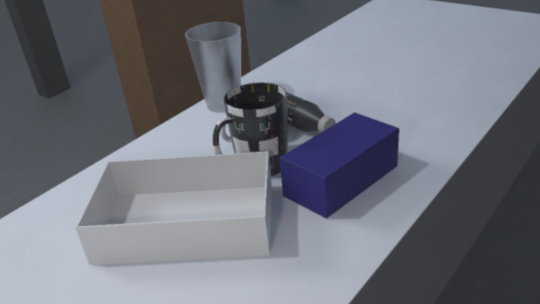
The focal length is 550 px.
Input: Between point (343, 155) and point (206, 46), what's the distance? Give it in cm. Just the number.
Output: 35.1
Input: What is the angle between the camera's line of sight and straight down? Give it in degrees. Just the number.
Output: 59
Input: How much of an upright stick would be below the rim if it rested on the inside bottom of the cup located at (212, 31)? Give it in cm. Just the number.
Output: 14.1
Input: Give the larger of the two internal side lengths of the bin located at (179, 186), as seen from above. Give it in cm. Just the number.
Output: 23.1
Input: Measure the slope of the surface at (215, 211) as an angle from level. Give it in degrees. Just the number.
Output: 0
